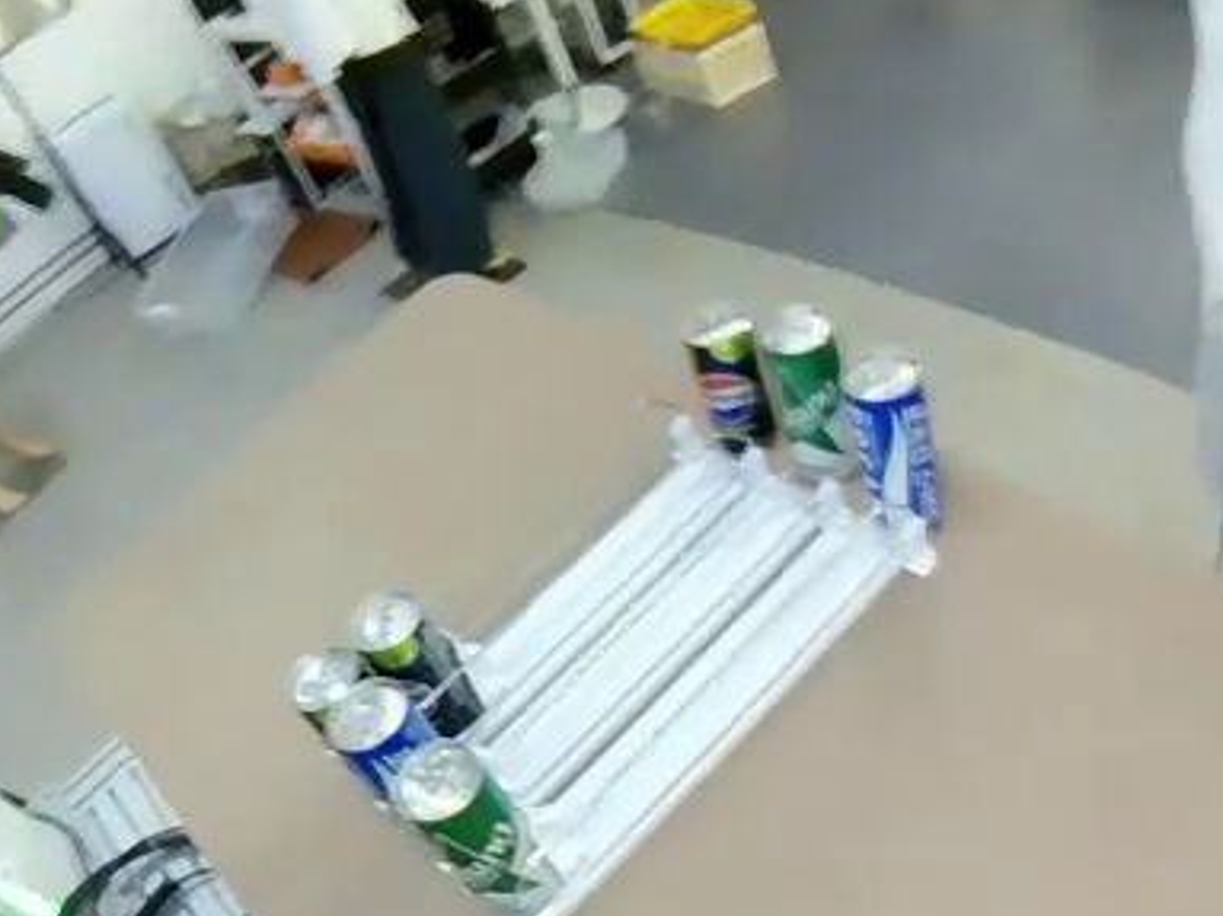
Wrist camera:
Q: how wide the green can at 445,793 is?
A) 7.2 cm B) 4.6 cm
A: B
